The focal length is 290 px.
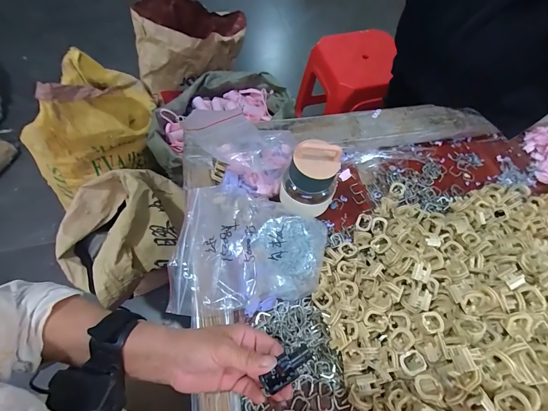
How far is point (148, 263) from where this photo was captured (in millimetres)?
655

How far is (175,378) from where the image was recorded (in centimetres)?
27.2

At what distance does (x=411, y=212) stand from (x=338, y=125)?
0.183 m

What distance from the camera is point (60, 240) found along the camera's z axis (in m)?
0.697

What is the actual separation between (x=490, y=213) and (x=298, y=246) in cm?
30.1

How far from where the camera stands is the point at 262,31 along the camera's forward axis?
5.889 feet

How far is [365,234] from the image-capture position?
1.353 feet

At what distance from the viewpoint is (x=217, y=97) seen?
3.043 feet

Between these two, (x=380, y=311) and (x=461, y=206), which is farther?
(x=461, y=206)

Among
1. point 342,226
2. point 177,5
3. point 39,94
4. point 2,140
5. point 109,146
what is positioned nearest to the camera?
point 342,226

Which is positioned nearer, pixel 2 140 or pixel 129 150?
pixel 129 150

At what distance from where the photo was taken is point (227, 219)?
41.7 centimetres

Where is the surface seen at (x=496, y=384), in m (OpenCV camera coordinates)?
(0.202, 0.162, 0.259)

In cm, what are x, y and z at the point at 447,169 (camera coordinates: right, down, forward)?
(30.0, -6.2, 49.4)

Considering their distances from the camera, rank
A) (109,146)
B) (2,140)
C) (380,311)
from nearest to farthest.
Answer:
(380,311), (109,146), (2,140)

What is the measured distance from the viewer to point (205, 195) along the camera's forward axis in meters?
0.414

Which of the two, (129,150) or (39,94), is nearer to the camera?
(39,94)

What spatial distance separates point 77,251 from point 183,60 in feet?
2.062

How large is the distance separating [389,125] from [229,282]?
0.372 m

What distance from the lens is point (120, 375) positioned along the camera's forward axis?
27.2 cm

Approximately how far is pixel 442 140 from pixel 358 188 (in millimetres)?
194

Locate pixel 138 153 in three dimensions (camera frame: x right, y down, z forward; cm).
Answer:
(-40.1, -15.4, 84.5)

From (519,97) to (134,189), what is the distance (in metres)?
0.756
